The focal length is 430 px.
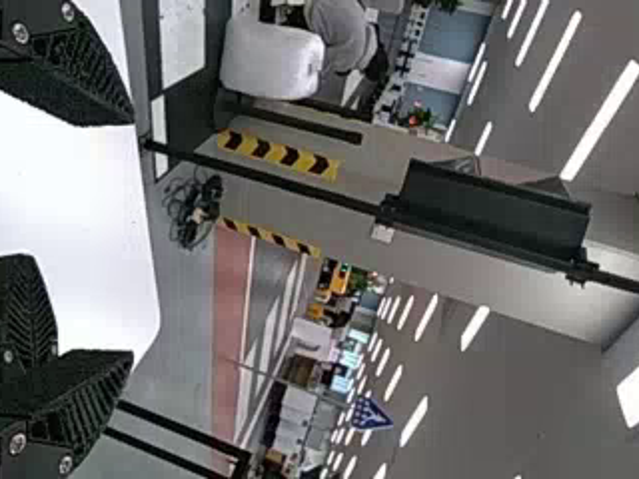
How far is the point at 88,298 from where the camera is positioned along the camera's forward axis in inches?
23.97

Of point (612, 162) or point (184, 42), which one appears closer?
point (184, 42)

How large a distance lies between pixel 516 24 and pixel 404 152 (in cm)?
794.4

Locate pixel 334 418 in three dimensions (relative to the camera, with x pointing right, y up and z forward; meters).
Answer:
(0.286, -3.592, 8.725)

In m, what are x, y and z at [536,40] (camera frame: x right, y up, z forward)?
(3.511, 3.241, 7.237)

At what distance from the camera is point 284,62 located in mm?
2303

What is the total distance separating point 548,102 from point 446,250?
399.6cm

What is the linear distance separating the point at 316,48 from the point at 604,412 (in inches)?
104.76

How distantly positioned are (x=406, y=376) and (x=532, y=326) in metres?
4.784

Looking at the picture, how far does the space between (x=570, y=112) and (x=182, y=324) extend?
14.700 ft

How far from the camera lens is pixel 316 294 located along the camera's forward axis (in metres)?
9.568

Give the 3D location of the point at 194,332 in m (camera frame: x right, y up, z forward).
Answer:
(-1.016, -0.755, 3.454)

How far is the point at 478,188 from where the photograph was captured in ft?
5.830

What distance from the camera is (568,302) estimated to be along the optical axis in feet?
8.742

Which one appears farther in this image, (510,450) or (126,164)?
(510,450)

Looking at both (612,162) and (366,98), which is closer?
(612,162)

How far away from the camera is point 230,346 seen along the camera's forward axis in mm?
4662

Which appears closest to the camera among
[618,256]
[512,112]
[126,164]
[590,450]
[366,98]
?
[126,164]

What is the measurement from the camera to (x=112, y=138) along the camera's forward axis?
1.813 ft

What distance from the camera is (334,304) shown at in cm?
978.8

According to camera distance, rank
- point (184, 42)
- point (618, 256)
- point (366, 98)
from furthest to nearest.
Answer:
point (366, 98) > point (618, 256) > point (184, 42)

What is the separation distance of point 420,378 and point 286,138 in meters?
5.721

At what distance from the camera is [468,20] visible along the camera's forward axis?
37.664 ft
